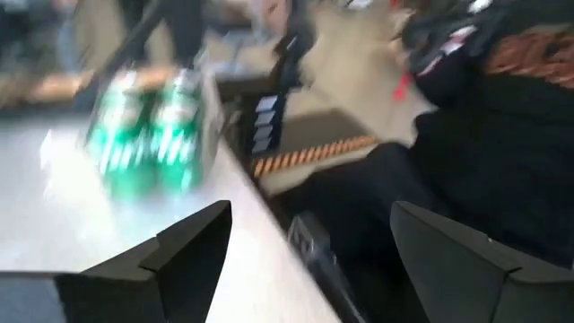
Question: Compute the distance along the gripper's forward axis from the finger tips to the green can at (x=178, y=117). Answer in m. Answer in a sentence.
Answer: For the fingertips to be even with the green can at (x=178, y=117), the arm must advance 0.30 m.

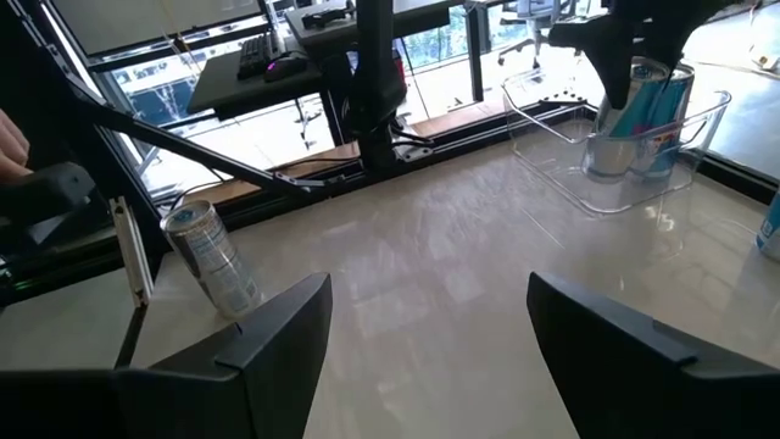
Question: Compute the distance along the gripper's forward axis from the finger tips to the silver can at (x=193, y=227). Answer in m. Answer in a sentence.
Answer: For the fingertips to be even with the silver can at (x=193, y=227), the arm must advance 0.26 m.

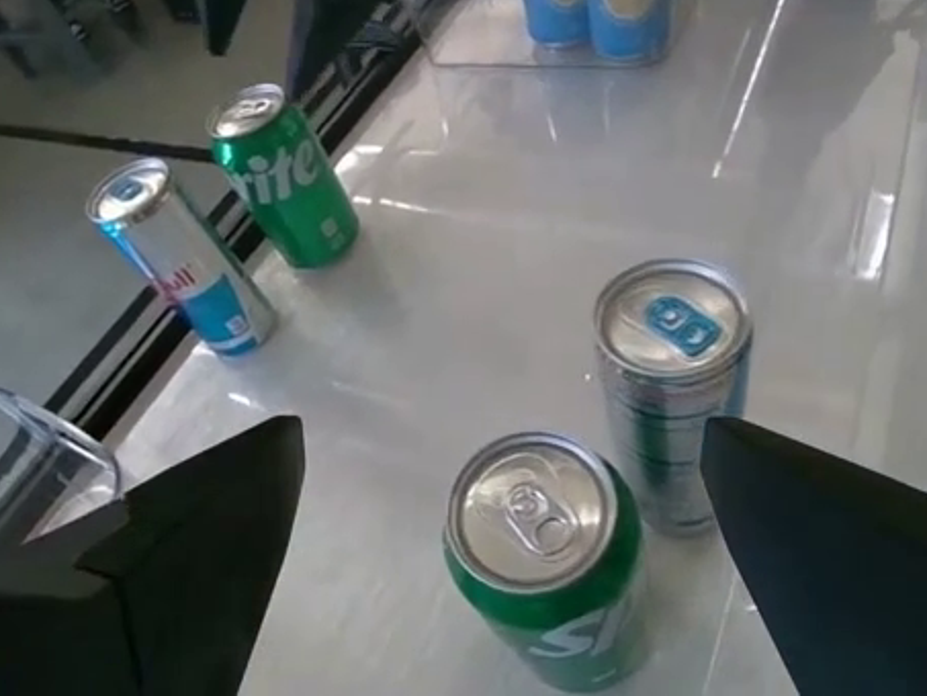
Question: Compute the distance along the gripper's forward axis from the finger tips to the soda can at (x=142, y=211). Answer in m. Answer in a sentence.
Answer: For the fingertips to be even with the soda can at (x=142, y=211), the arm must advance 0.27 m.

